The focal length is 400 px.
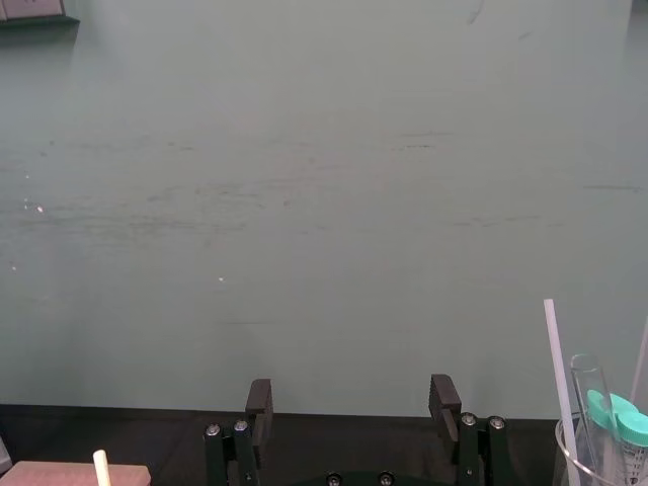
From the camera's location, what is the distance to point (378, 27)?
58.2 cm

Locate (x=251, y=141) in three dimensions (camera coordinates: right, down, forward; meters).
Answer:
(-0.124, -0.175, 0.644)

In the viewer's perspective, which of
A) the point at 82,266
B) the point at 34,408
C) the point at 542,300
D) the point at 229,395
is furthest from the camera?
the point at 229,395

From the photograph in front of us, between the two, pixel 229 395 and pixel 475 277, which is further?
pixel 229 395

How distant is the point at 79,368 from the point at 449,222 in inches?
30.60

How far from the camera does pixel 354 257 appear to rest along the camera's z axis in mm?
687

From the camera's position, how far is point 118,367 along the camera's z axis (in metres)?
0.798

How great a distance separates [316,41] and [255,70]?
0.103m

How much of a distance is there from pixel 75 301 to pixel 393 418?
648mm

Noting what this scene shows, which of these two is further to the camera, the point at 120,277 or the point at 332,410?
the point at 332,410

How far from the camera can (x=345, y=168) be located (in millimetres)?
644

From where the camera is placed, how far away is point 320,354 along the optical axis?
29.54 inches

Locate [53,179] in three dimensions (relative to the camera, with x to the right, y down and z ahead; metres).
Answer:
(-0.481, -0.122, 0.691)

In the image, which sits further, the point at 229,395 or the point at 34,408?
the point at 229,395

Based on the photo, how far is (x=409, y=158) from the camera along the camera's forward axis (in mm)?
632

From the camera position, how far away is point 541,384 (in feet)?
2.396

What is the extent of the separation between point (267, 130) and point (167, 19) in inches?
8.67

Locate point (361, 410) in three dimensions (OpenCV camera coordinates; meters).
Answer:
(0.067, 0.317, 0.781)

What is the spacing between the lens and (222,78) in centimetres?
62.0

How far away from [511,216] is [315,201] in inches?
12.64

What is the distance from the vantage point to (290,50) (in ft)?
1.969

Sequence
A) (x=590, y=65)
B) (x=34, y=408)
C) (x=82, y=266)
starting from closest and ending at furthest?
(x=34, y=408) < (x=590, y=65) < (x=82, y=266)

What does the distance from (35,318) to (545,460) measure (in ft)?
2.897
